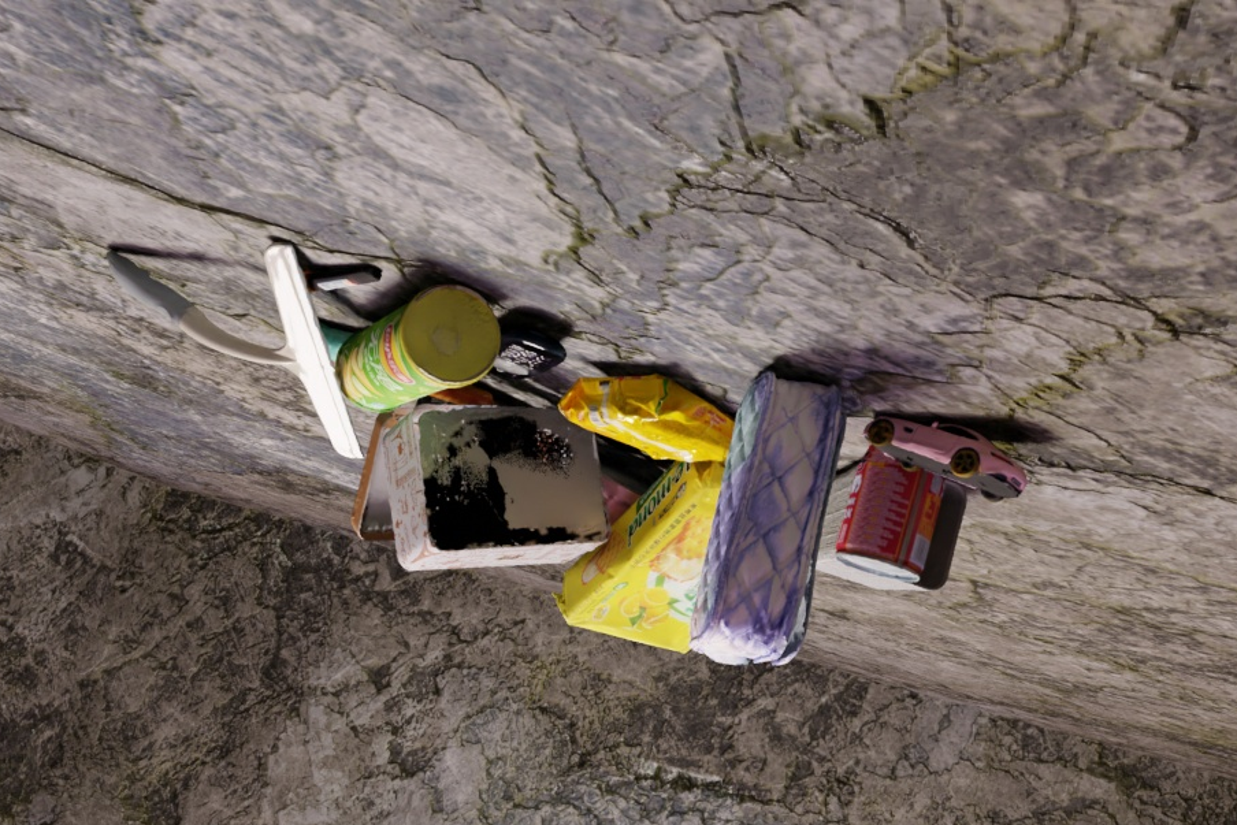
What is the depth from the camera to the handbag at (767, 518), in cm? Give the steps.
Edges: (801, 381), (740, 666)
True span parallel to the image plane ≈ 20.0 cm
Apparent span = √((801 − 740)² + (666 − 381)²) = 291 px
Focal length ≈ 1260 px
Distance from the camera = focal length × true span ÷ apparent span = 1260 × 20.0 ÷ 291 = 86.6 cm
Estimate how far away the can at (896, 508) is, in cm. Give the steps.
Edges: (902, 464), (870, 574)
True span parallel to the image plane ≈ 8.5 cm
Apparent span = √((902 − 870)² + (574 − 464)²) = 115 px
Distance from the camera = focal length × true span ÷ apparent span = 1260 × 8.5 ÷ 115 = 93.1 cm
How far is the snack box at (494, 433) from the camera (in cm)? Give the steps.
Edges: (420, 433), (566, 441)
True span parallel to the image plane ≈ 14.6 cm
Apparent span = √((566 − 420)² + (441 − 433)²) = 146 px
Distance from the camera = focal length × true span ÷ apparent span = 1260 × 14.6 ÷ 146 = 126.0 cm
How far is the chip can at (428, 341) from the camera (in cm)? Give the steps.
Edges: (336, 372), (498, 320)
True span parallel to the image plane ≈ 12.9 cm
Apparent span = √((498 − 336)² + (372 − 320)²) = 170 px
Distance from the camera = focal length × true span ÷ apparent span = 1260 × 12.9 ÷ 170 = 95.6 cm
